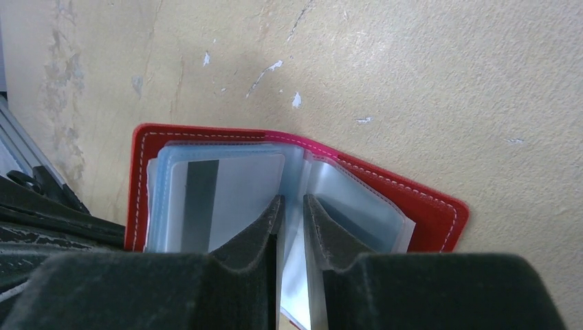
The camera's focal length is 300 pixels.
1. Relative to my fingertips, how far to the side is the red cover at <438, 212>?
That's 5.8 centimetres right.
